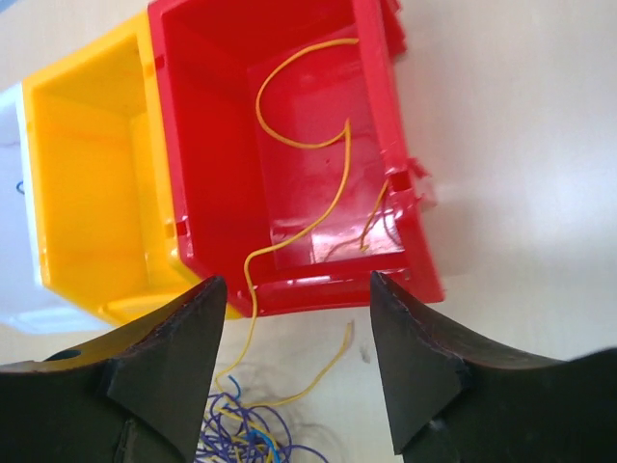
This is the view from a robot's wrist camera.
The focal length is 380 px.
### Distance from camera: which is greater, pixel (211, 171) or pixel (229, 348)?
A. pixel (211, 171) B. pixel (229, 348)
B.

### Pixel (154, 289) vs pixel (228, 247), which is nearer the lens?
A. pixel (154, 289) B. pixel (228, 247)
B.

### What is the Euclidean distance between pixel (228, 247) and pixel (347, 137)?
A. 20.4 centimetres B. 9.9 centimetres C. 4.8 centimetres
B.

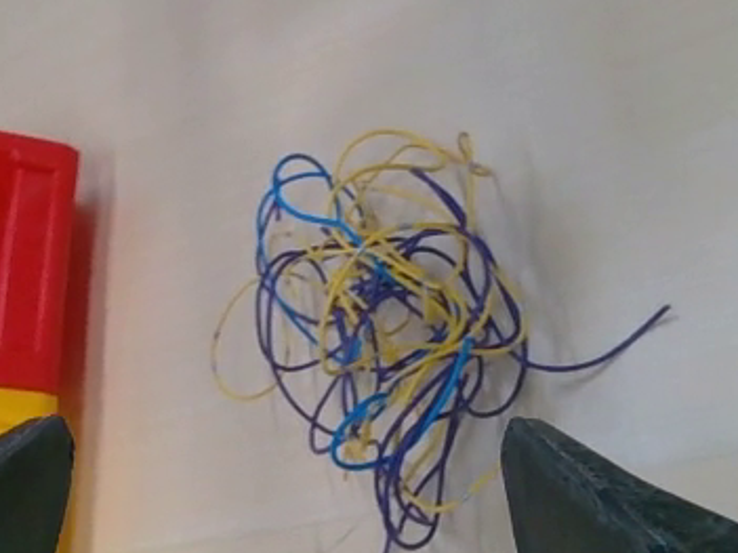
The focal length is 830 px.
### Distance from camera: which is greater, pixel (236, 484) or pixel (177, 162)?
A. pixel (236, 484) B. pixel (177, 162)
B.

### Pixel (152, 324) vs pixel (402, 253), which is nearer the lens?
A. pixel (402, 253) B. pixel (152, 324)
A.

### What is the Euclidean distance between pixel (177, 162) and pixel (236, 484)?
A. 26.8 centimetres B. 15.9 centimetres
B.

